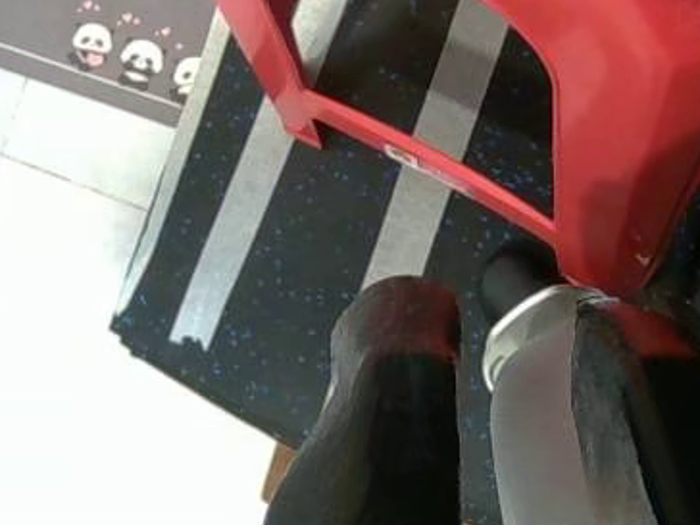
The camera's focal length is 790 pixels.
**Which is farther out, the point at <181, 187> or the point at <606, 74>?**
point at <181, 187>

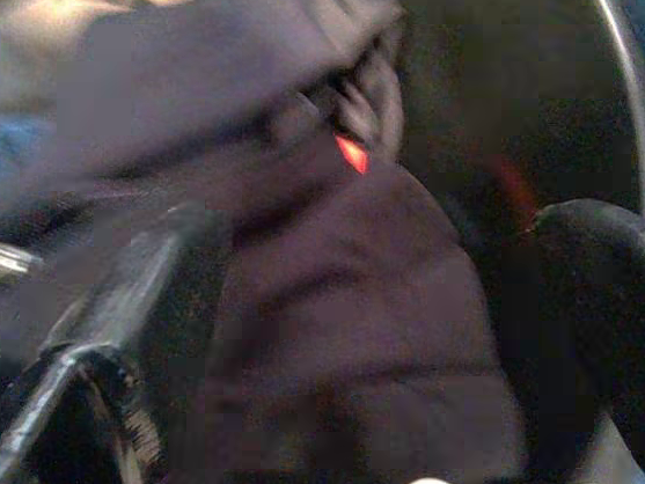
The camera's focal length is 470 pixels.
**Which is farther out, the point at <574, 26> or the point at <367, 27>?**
point at <367, 27>

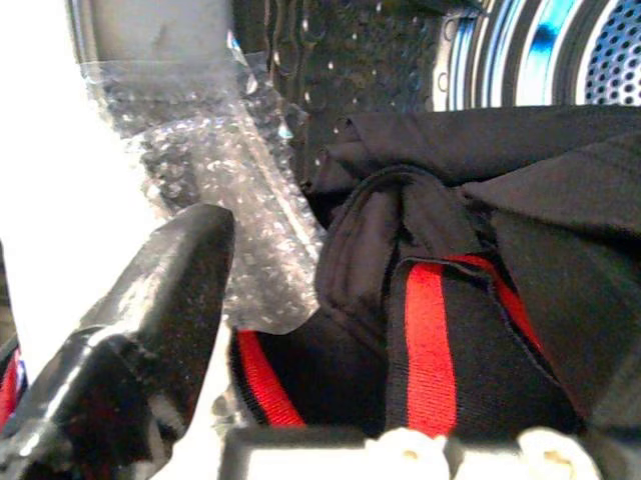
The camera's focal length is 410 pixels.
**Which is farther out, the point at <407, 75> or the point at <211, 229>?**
point at <407, 75>

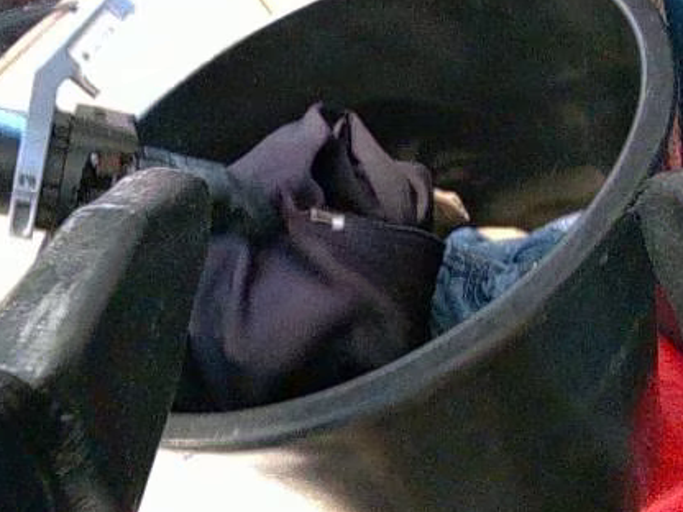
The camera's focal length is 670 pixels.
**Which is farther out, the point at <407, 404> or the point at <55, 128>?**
point at <55, 128>

